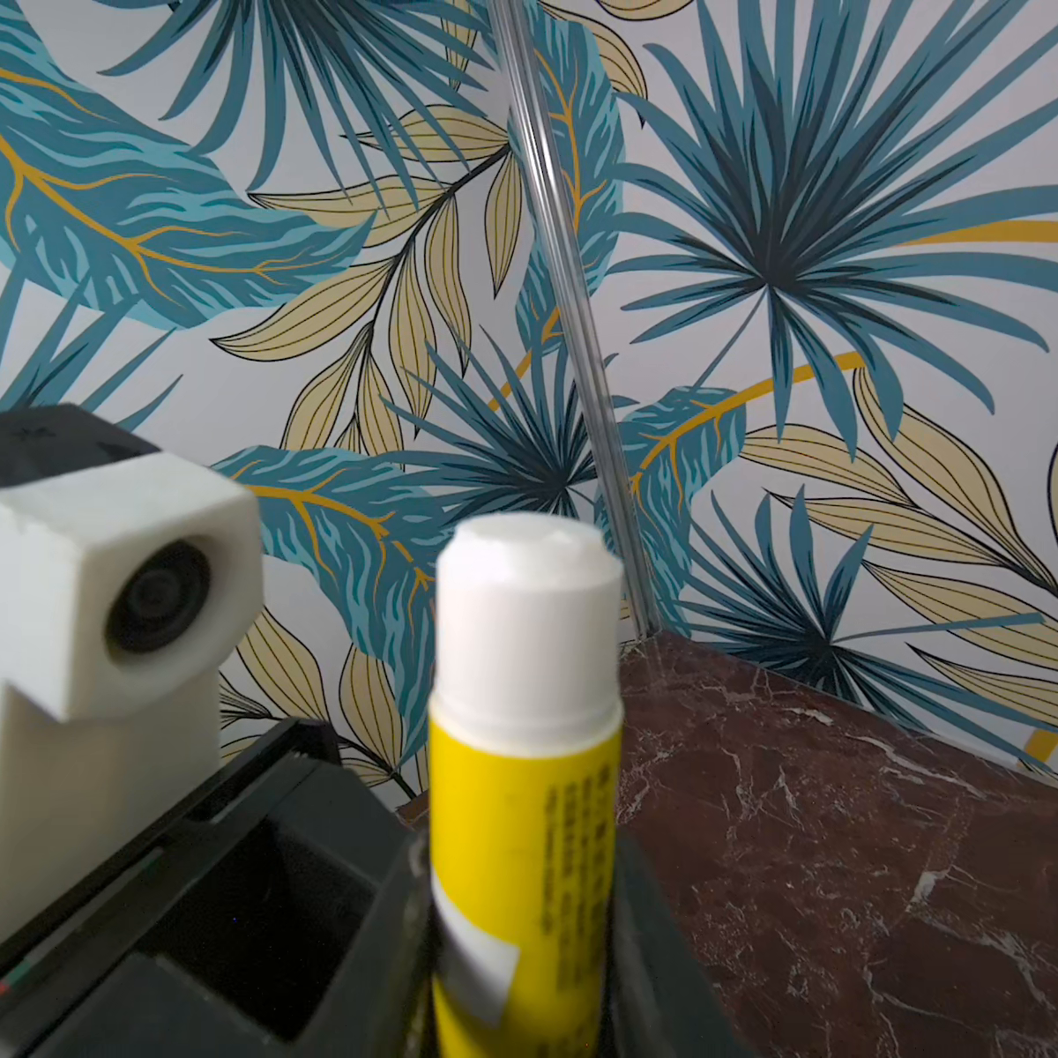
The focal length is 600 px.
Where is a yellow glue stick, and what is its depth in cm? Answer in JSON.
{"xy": [525, 707], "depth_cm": 6.9}
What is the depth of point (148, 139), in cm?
58.9
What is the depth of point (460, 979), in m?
0.068
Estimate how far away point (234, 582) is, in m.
0.108
